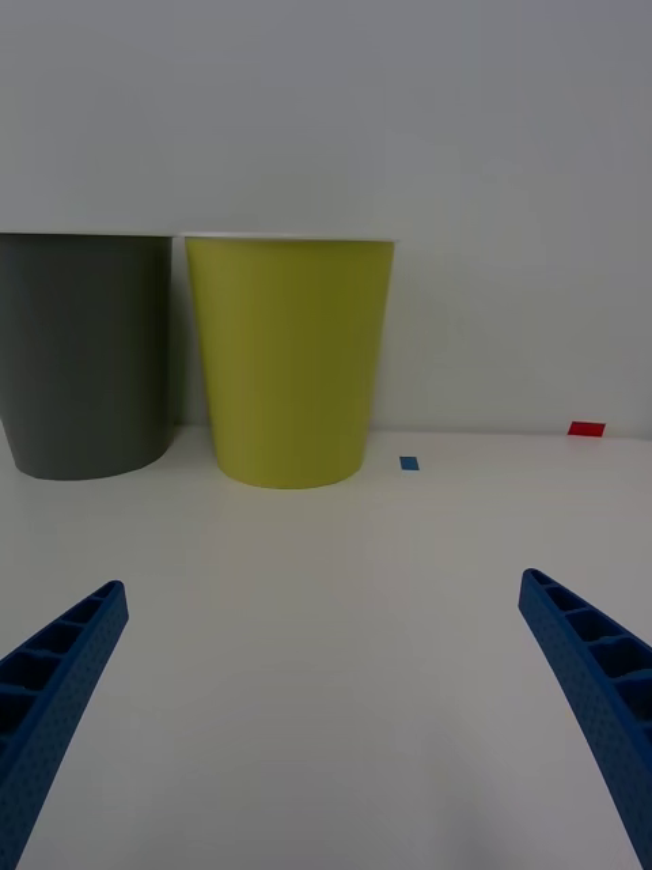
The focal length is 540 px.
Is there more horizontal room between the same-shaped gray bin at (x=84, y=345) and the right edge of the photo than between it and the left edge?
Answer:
yes
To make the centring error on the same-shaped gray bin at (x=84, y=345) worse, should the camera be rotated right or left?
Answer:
right
